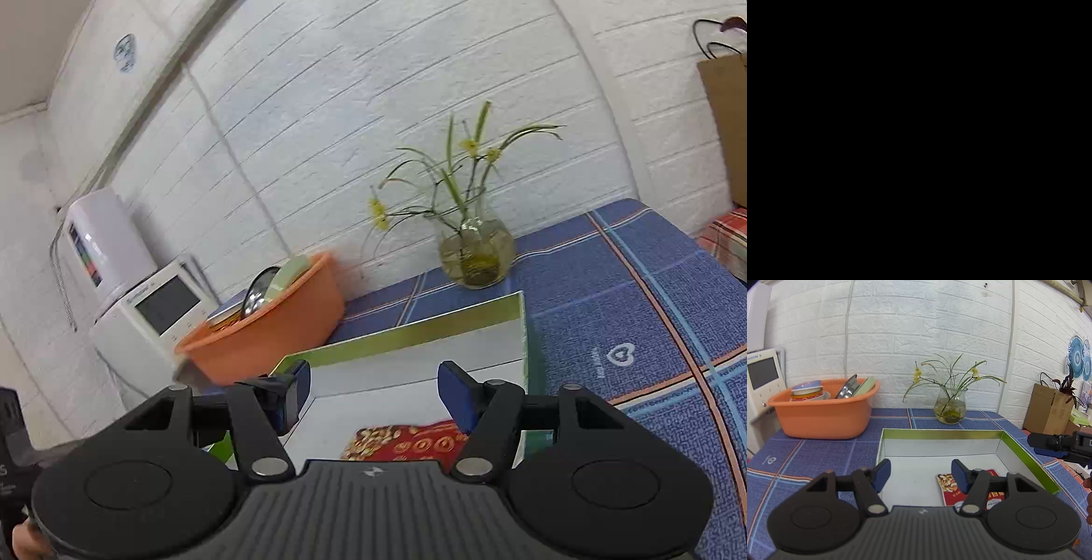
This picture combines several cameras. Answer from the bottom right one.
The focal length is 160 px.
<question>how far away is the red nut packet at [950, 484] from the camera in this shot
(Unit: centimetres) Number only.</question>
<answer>26.2</answer>
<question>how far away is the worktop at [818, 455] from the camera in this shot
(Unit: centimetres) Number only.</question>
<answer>30.0</answer>
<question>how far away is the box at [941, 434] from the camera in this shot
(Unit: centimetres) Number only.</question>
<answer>32.5</answer>
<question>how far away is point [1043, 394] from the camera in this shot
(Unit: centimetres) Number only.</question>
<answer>61.6</answer>
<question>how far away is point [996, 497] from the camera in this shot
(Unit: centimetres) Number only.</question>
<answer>22.6</answer>
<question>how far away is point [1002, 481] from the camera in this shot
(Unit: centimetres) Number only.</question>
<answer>8.6</answer>
